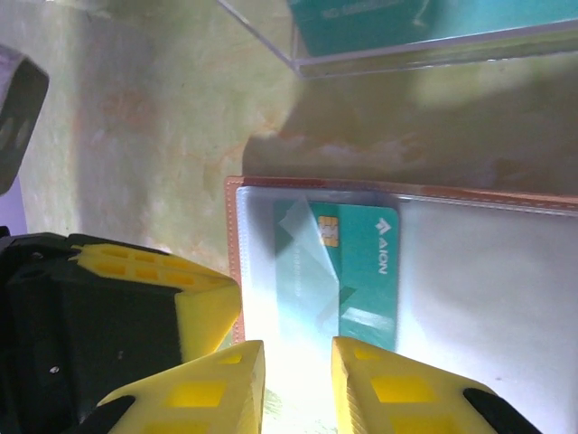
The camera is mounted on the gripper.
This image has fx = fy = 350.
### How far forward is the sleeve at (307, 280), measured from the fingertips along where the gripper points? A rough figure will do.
That'd be 6 cm.

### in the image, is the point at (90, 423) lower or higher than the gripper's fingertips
In the image, the point at (90, 423) appears lower than the gripper's fingertips.

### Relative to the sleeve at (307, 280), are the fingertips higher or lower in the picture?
The fingertips are lower in the picture.

